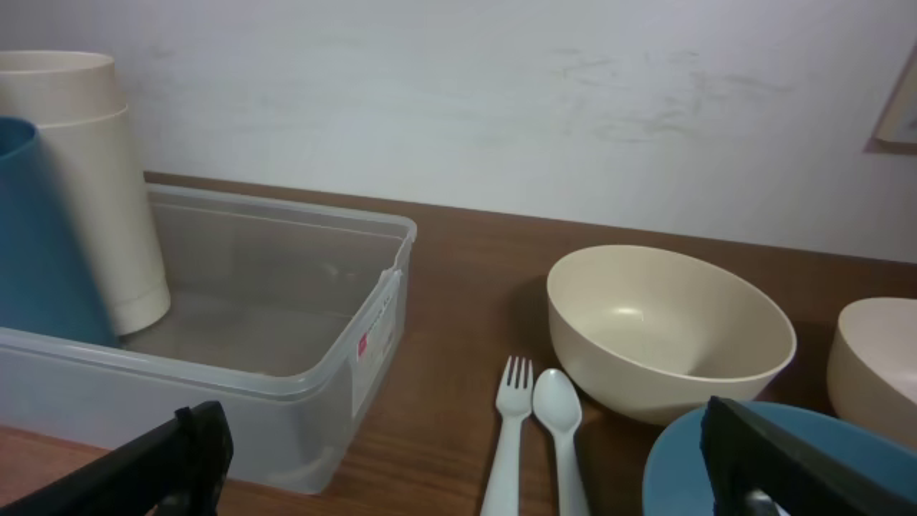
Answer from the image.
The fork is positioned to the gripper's right.
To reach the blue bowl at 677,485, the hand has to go right.
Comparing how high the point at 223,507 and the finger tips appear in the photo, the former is lower.
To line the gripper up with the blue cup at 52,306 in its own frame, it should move 24 centimeters left and 7 centimeters down.
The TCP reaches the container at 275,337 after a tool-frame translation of 15 centimeters left, 15 centimeters down and 25 centimeters forward.
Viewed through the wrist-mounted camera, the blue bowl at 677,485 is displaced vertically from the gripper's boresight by 13 centimeters down.
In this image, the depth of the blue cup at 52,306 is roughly 27 centimeters.
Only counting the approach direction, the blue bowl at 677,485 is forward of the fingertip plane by 9 centimeters.
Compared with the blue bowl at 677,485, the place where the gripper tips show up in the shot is higher.
